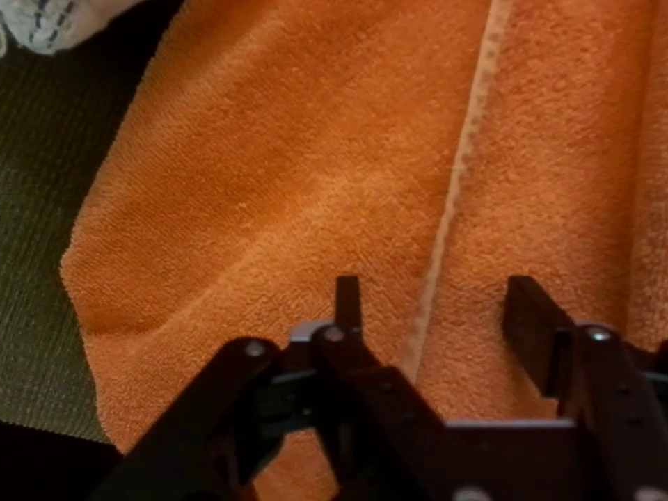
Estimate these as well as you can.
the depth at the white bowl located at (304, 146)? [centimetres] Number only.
not in the image
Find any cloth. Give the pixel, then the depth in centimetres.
(280, 175), 21.2 centimetres
